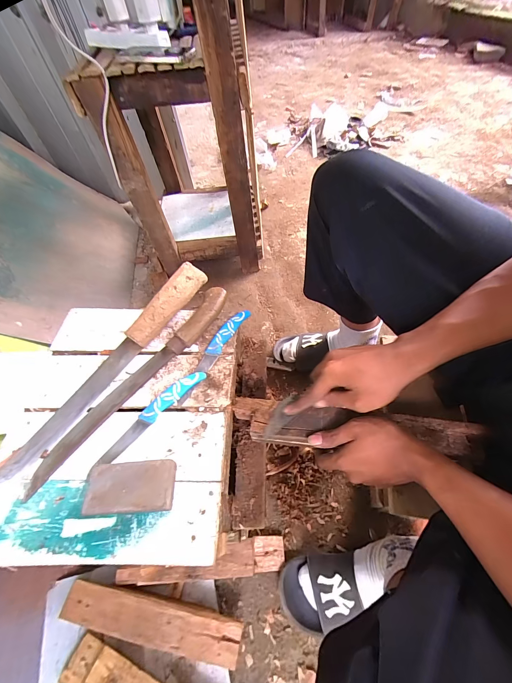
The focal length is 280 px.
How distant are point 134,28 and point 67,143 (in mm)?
635

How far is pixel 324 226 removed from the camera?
0.404 meters

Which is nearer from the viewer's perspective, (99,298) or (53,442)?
(53,442)

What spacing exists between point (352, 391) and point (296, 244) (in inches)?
35.37

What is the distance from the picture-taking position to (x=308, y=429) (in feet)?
1.264

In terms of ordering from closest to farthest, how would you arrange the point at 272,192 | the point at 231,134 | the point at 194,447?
the point at 194,447
the point at 231,134
the point at 272,192

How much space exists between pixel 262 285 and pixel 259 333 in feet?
0.672

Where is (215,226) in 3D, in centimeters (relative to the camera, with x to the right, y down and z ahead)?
(-14.1, -41.1, 99.4)

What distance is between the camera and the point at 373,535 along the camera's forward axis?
57.9cm

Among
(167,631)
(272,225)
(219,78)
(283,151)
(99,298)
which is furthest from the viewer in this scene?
(283,151)

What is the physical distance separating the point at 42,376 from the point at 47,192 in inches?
32.36

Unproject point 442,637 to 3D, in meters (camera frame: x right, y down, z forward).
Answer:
(0.132, 0.208, 0.203)

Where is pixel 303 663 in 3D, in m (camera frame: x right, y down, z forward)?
(0.082, 0.543, 0.498)

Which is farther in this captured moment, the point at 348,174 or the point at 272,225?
the point at 272,225

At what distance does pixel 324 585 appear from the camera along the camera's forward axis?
0.502 meters

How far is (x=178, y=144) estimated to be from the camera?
1023mm

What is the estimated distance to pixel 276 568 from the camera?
0.550 m

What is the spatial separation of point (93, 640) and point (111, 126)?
956mm

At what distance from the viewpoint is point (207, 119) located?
187.0cm

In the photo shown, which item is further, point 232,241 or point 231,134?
point 232,241

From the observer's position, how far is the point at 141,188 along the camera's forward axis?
72.0 cm

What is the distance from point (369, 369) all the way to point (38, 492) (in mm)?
411

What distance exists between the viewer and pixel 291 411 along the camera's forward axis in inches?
14.95
